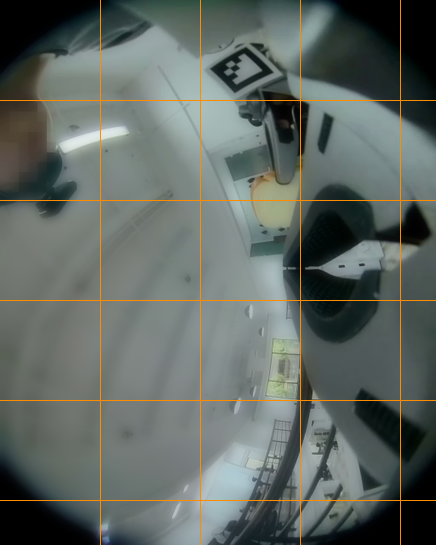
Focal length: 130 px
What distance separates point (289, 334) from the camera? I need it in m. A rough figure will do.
Depth: 6.0 m.

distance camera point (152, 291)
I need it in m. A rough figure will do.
The depth is 2.5 m.

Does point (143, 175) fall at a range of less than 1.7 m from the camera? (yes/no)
No.

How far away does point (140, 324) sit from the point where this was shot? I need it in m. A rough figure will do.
Maybe 2.1 m.

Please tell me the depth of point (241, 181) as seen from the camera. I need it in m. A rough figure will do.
Roughly 4.0 m.

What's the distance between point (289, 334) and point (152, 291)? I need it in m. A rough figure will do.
Around 6.9 m, point to point.

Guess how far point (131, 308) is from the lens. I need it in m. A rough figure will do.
It's roughly 2.2 m from the lens.

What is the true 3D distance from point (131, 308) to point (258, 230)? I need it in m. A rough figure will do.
It's about 5.3 m.

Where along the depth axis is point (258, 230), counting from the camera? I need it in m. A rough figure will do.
Its depth is about 5.3 m.

